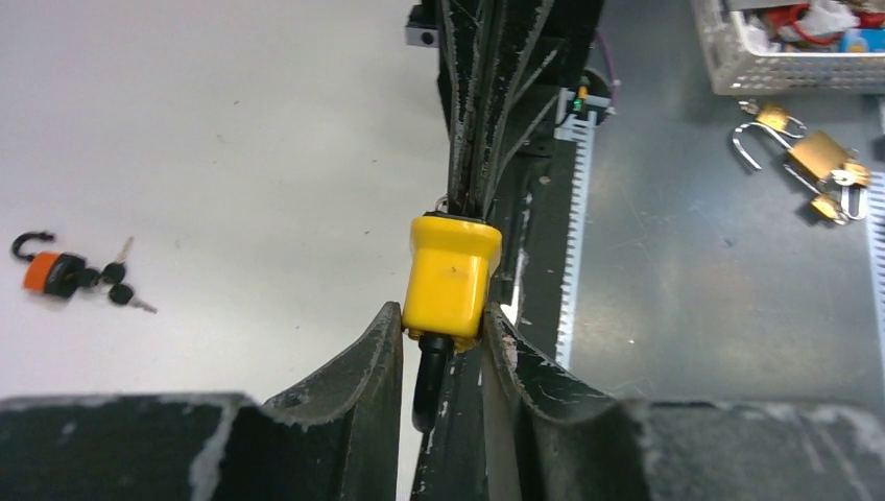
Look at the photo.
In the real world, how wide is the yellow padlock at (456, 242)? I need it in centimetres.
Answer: About 2.3 centimetres across.
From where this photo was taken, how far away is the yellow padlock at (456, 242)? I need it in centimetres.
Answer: The yellow padlock at (456, 242) sits about 13.2 centimetres away.
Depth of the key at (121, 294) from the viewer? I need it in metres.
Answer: 0.467 metres or so.
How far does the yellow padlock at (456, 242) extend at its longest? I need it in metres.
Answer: Roughly 0.033 metres at its longest.
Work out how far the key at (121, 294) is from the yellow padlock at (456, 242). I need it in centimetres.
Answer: Somewhere around 48.4 centimetres.
